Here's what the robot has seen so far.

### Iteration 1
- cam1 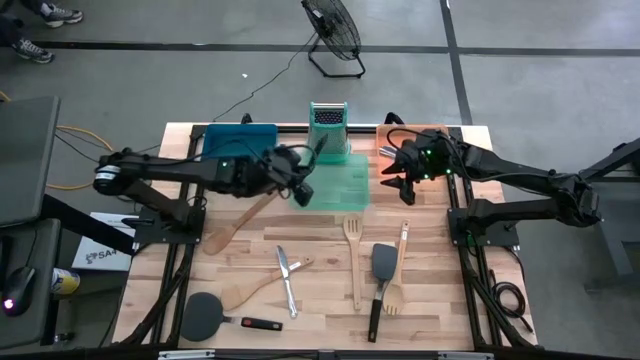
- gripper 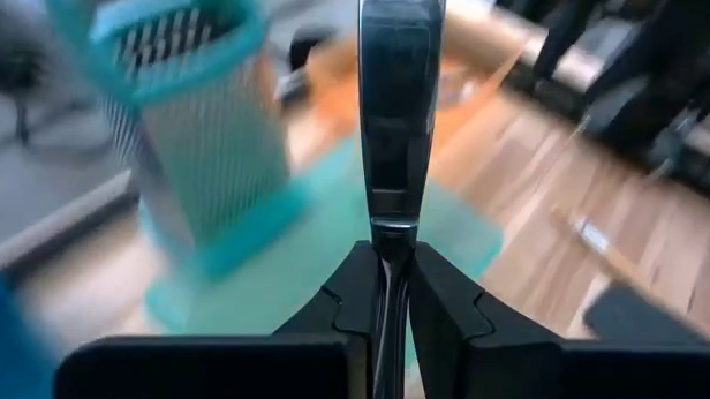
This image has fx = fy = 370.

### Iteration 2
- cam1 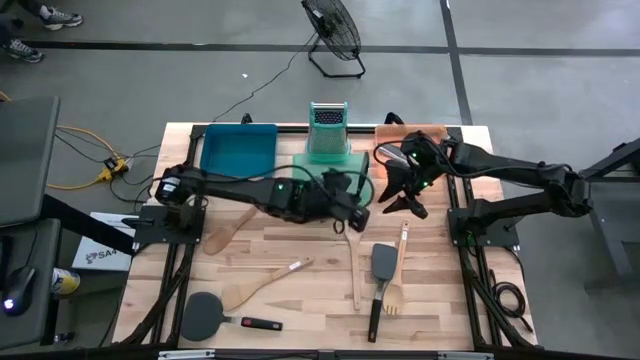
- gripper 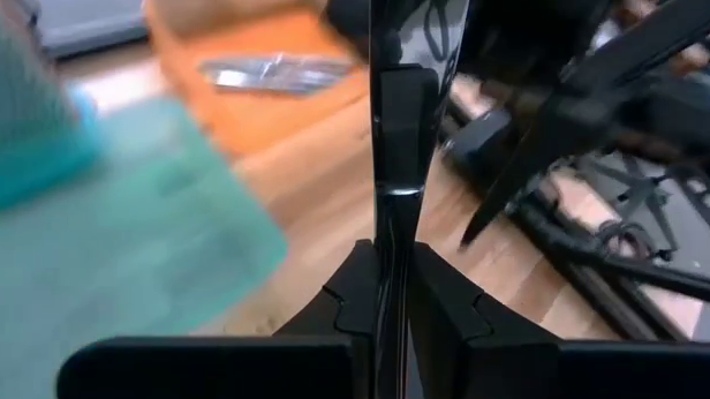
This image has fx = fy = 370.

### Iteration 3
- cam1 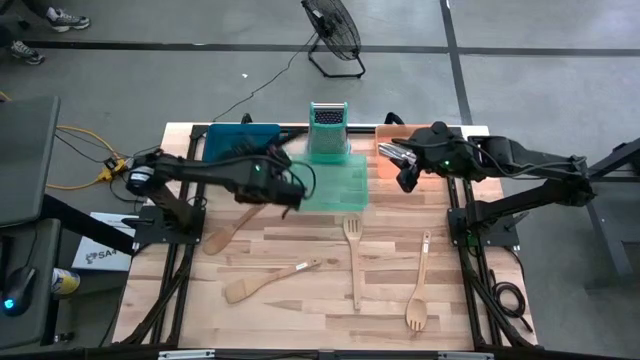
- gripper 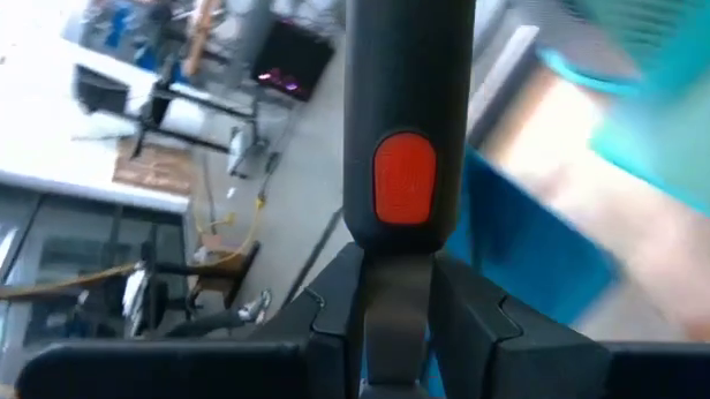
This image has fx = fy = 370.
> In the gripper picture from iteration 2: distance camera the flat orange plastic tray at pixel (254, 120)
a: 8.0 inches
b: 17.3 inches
b: 17.3 inches
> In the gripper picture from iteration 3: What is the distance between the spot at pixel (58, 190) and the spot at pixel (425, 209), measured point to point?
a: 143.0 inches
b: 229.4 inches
b: 229.4 inches
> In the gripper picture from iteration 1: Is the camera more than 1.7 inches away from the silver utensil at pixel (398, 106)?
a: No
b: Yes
b: Yes
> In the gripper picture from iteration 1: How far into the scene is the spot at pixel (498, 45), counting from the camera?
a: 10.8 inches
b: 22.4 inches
b: 22.4 inches
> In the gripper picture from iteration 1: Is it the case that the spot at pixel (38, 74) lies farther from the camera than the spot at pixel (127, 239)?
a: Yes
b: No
a: Yes
